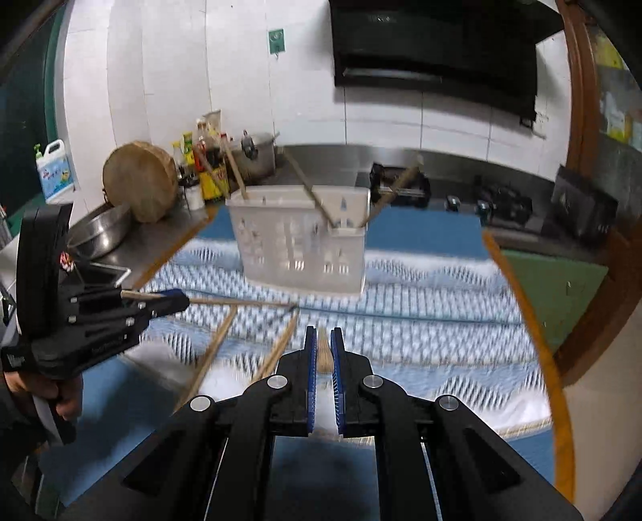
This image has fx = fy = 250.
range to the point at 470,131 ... 79.7 centimeters
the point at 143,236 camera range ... 63.8 centimeters
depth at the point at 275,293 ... 37.5 centimeters
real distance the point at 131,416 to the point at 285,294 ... 29.2 centimeters
